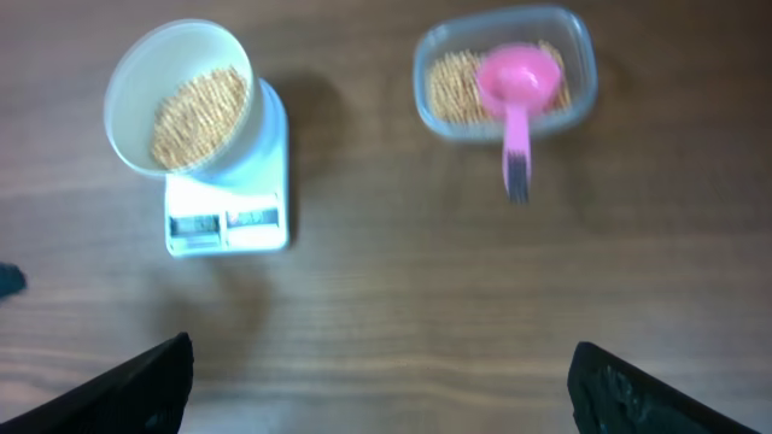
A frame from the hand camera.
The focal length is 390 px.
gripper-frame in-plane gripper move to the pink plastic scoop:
Right by 0.134 metres and up by 0.039 metres
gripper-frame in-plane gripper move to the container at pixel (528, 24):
Right by 0.139 metres and up by 0.084 metres
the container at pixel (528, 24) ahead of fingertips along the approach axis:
0.346 metres
